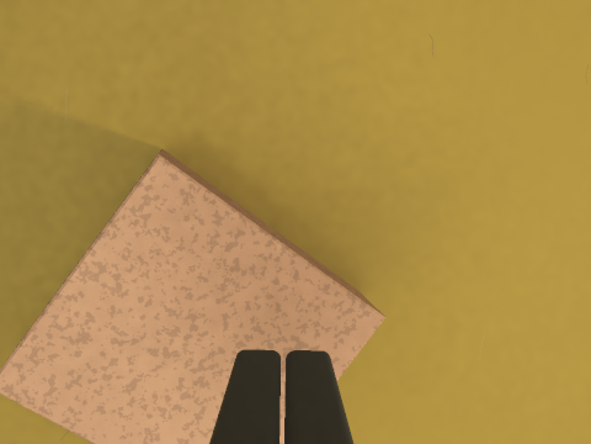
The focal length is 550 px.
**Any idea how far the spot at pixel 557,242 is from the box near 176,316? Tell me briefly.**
15.5 centimeters

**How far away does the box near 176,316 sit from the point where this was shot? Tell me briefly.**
Its depth is about 17.0 centimeters.

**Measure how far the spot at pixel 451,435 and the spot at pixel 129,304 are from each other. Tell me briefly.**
~14.9 centimeters

